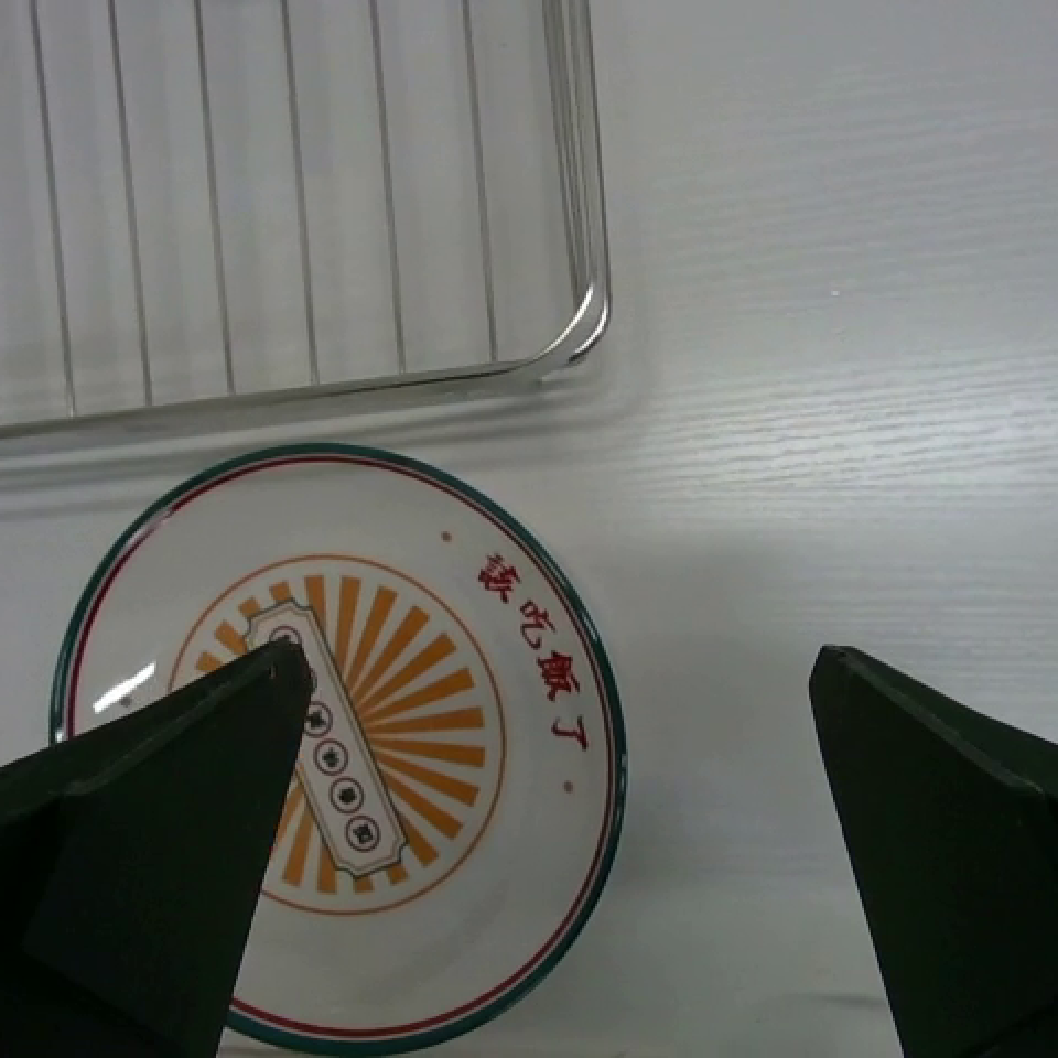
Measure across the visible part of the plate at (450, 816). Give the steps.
Physical size: about 19.5 cm
Edges: (199, 476), (519, 996)
Size in the image = sqrt((519 - 199)^2 + (996 - 476)^2) = 611 px
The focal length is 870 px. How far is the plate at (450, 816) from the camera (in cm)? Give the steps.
Distance from the camera = focal length * physical size / size in the image = 870 * 19.5 / 611 = 27.8 cm
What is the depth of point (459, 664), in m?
0.285
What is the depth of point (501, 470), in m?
0.287
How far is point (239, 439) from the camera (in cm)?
30.4
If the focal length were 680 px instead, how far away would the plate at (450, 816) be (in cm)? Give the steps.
Distance from the camera = focal length * physical size / size in the image = 680 * 19.5 / 611 = 21.7 cm
